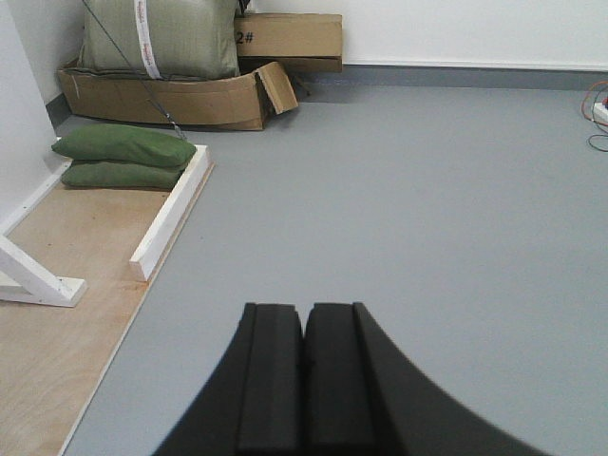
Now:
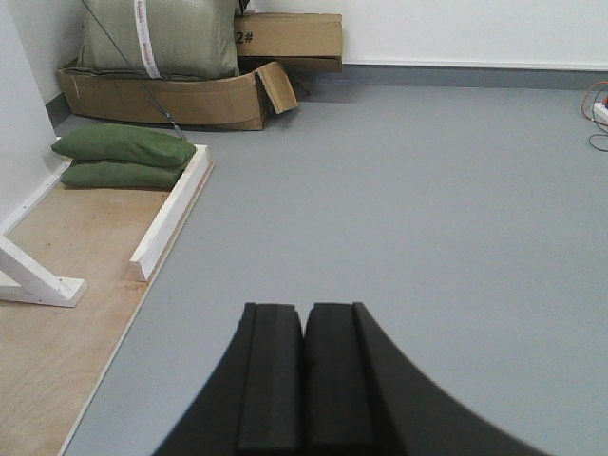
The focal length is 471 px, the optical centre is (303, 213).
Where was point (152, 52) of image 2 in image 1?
[152, 52]
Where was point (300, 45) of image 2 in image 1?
[300, 45]
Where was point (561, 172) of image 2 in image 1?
[562, 172]
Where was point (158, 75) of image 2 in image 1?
[158, 75]
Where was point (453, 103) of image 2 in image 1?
[453, 103]
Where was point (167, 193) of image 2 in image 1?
[167, 193]
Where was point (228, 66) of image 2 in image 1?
[228, 67]
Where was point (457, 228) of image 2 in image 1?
[457, 228]
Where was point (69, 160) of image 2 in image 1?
[69, 160]
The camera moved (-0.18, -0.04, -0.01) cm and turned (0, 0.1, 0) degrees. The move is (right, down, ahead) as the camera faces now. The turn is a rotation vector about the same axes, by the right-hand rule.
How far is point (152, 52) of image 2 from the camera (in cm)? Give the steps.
Same point in image 1: (152, 52)
Lens distortion: small
Without the rotation = (152, 52) rotated by (0, -0.1, 0) degrees = (151, 52)
Parallax in x = 151 - 152 = -1 px, too small to triangulate
Depth ≈ 188.8 cm
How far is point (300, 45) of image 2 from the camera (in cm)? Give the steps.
Same point in image 1: (300, 45)
Lens distortion: small
Without the rotation = (300, 45) rotated by (0, -0.1, 0) degrees = (299, 45)
Parallax in x = 299 - 300 = -1 px, too small to triangulate
Depth ≈ 212.3 cm
